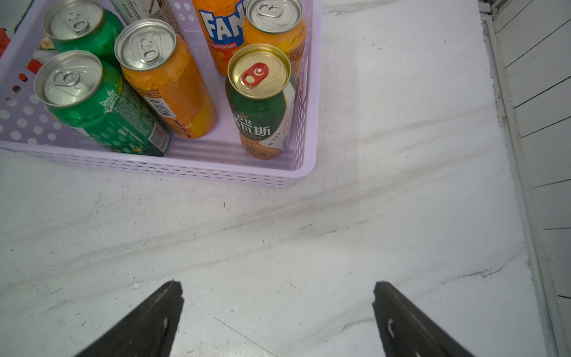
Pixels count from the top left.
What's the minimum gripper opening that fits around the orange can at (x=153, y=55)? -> 59 mm.
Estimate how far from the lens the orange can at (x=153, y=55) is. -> 175 mm.
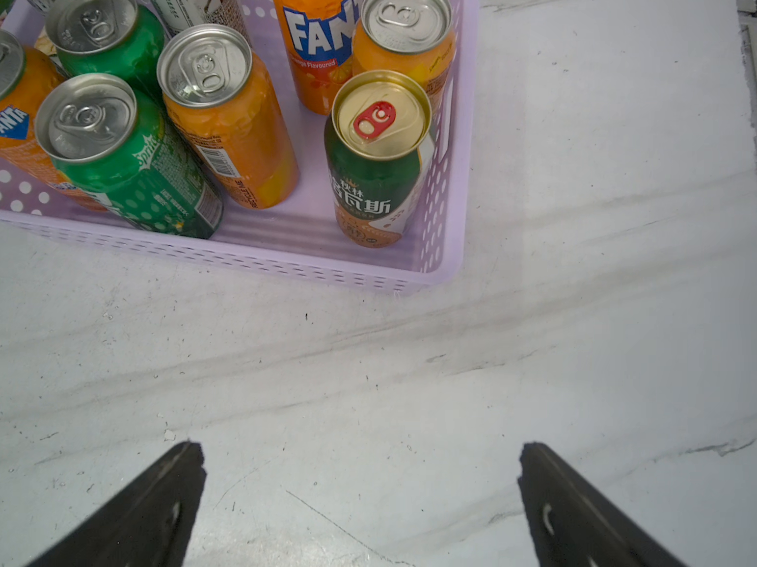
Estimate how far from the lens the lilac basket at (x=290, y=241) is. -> 283 mm.
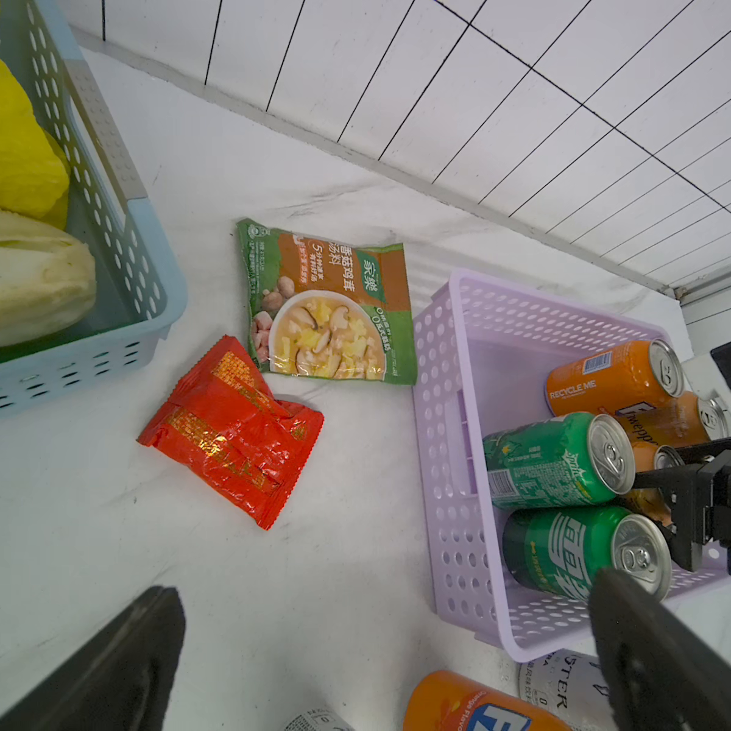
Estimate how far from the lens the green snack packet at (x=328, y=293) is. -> 338 mm.
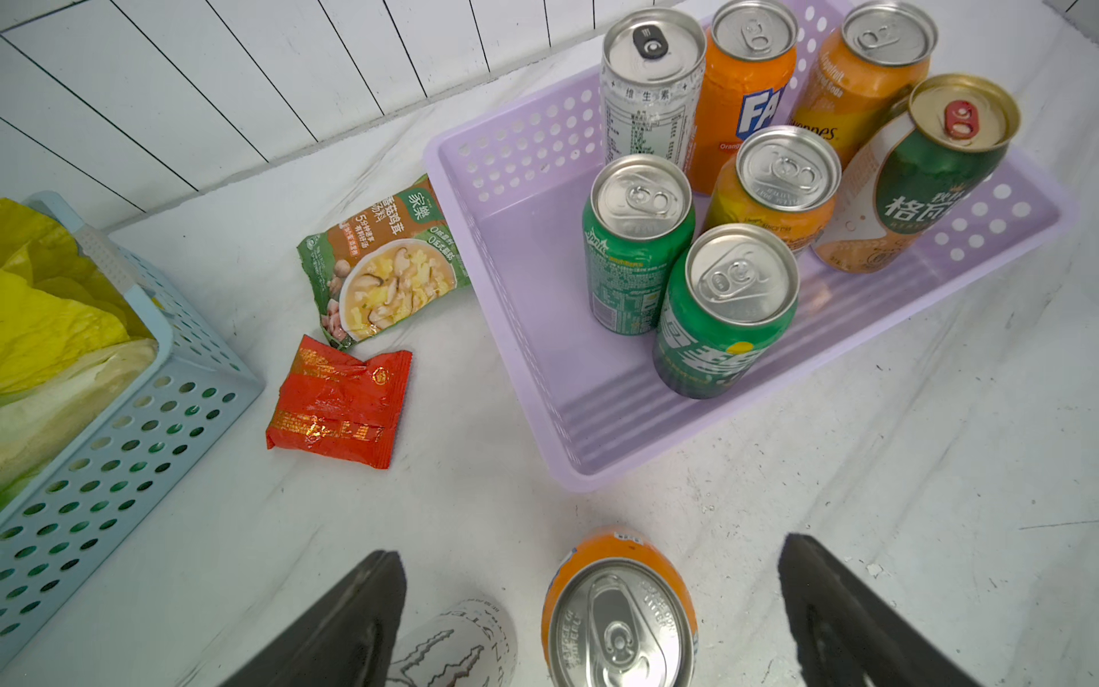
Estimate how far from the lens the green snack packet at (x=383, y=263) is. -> 327 mm.
